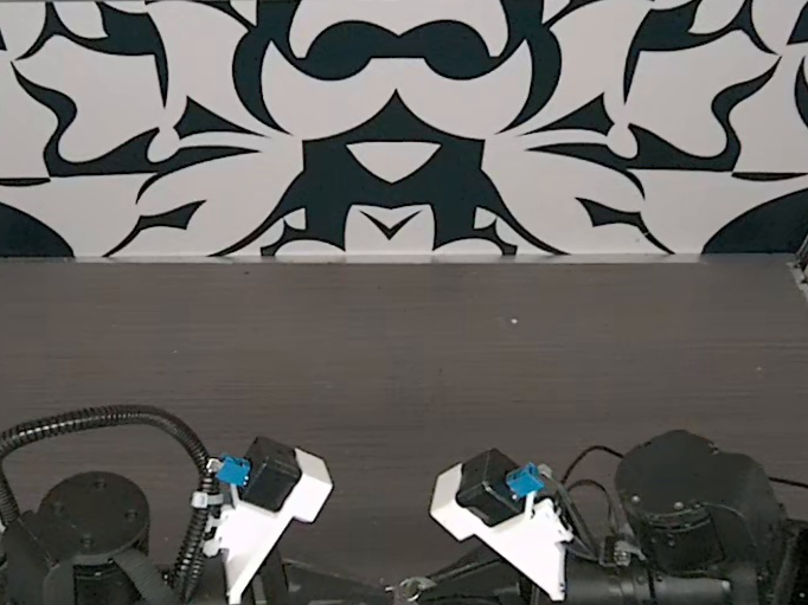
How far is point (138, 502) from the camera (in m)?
0.480
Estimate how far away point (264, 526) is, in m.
0.513
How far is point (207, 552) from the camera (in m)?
0.514
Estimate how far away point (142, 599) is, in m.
0.454
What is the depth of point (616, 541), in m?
0.518
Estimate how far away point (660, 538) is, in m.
0.454
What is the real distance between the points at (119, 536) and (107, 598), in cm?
4.0
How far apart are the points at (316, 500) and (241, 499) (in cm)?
4.3
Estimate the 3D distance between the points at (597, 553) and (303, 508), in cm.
17.0
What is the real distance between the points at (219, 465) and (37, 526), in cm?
10.1
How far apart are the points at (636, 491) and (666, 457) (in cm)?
2.6
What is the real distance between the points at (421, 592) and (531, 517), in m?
0.119
